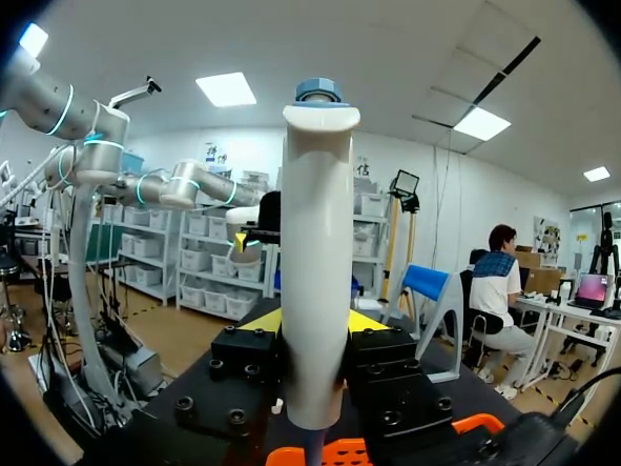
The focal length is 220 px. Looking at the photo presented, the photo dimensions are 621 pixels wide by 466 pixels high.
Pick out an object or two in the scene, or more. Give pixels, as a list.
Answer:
- pipette (316, 257)

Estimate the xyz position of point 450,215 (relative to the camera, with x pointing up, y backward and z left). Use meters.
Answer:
(0.246, -2.668, -1.958)

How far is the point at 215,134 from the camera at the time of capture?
295.9cm

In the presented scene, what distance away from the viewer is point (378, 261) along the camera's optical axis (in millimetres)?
2214

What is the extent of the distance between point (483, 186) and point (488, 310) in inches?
103.44

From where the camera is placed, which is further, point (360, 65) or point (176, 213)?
point (176, 213)

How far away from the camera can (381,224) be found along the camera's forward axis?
7.790 feet

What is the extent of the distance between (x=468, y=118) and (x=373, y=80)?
1223 mm

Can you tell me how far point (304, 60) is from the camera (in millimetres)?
1581

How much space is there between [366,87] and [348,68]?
0.332 meters

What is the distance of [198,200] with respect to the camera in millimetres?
2378

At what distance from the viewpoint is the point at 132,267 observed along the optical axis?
8.112 ft

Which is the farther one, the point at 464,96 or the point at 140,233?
the point at 140,233

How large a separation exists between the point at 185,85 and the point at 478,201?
169.52 inches

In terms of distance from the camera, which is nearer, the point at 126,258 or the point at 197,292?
the point at 197,292

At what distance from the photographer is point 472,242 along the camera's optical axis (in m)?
2.618

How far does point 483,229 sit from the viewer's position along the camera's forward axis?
2.614 m

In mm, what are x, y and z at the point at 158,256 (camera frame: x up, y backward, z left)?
(-347, -2704, 2247)
